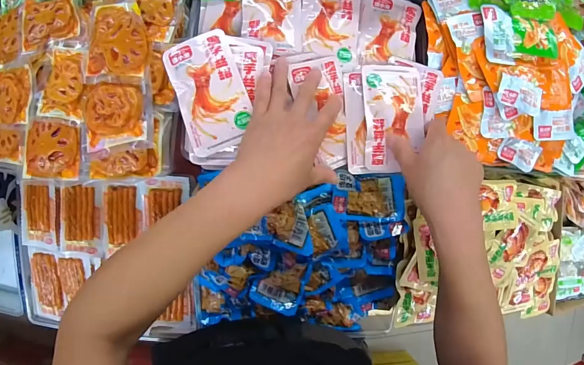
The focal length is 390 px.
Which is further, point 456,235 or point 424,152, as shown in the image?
point 424,152

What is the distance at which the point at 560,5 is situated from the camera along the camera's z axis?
0.419 metres

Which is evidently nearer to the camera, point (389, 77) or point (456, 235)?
point (456, 235)

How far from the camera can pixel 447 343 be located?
360mm

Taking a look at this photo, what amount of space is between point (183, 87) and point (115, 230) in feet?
0.841

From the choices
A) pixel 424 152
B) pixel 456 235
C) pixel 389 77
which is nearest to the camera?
pixel 456 235

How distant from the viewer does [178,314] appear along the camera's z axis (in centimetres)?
55.8

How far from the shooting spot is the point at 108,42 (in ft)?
1.277

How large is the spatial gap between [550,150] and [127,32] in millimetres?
587

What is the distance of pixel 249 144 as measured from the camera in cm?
36.7

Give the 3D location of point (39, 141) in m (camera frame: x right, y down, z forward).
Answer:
(-0.311, -0.042, 0.394)

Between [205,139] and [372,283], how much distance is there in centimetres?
36.6

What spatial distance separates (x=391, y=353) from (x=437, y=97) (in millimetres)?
1213

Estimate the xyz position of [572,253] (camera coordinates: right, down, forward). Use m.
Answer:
(0.534, 0.150, 0.590)

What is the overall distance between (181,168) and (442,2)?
16.04 inches

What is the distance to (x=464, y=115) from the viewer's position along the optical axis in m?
0.445

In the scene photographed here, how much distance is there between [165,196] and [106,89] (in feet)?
0.595

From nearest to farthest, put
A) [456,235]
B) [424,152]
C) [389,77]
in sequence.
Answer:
[456,235] < [424,152] < [389,77]

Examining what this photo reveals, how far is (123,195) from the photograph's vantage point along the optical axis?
0.521m

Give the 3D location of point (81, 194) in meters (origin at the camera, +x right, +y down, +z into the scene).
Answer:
(-0.311, 0.023, 0.503)

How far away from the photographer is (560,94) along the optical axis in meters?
0.427

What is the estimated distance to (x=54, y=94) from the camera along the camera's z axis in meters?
0.392
